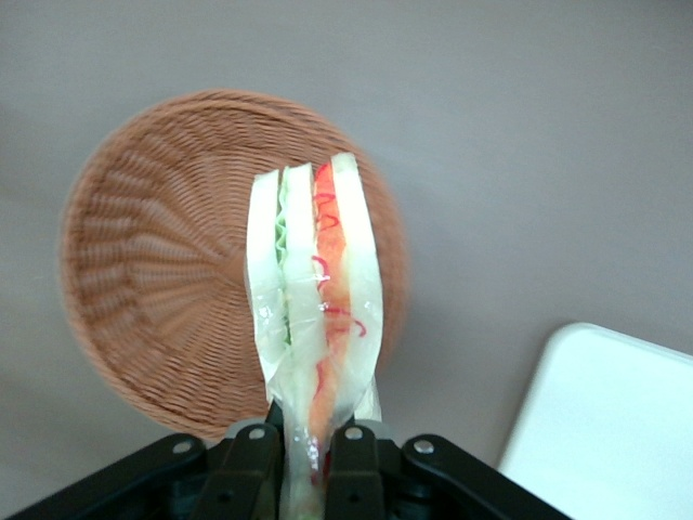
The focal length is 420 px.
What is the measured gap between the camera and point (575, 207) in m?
0.381

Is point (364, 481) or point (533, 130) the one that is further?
point (533, 130)

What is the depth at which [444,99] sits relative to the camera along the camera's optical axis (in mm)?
376

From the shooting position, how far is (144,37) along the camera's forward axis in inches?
15.12

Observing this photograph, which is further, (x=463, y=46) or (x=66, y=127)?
(x=66, y=127)

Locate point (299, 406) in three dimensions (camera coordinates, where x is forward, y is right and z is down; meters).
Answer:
(0.125, -0.015, 0.042)

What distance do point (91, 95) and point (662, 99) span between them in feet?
1.700

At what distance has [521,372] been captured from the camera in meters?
0.400

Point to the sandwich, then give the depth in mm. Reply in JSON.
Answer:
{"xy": [313, 293], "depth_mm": 136}

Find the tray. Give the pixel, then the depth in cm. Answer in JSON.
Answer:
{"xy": [606, 433], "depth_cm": 39.9}

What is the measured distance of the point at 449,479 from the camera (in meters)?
0.096

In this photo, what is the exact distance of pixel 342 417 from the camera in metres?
0.128

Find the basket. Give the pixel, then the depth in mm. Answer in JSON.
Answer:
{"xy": [164, 282], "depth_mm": 397}

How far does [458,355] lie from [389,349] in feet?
0.226

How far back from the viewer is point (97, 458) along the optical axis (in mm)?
433

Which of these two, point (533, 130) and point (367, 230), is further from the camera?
point (533, 130)

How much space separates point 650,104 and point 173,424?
50.4 centimetres

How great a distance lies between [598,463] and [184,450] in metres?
0.433

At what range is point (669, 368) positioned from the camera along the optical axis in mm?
389

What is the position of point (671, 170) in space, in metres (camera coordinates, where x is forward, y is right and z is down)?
(0.373, 0.288, -0.085)
